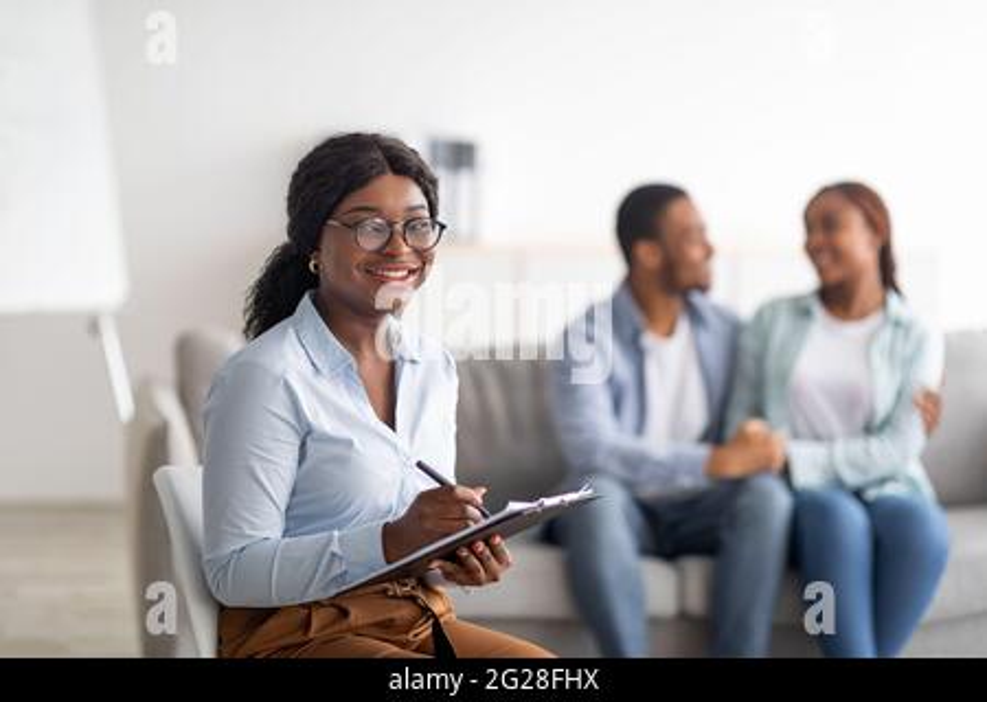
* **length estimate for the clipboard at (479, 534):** 31 centimeters
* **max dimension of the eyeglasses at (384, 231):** 13 centimeters
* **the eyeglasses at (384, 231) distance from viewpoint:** 305 centimeters
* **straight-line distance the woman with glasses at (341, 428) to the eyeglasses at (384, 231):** 23 centimeters
